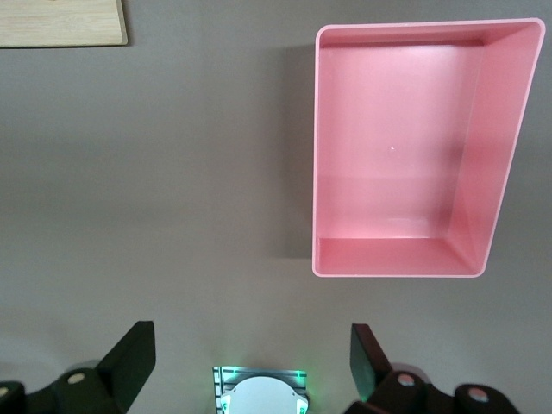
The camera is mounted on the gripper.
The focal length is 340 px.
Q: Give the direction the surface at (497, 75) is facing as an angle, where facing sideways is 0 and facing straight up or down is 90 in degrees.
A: 2
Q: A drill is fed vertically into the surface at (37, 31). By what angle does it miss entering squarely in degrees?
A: 2
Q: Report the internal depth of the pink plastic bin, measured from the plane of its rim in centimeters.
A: 10
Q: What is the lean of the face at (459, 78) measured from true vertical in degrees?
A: 89
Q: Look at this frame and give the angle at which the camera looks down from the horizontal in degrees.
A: 67
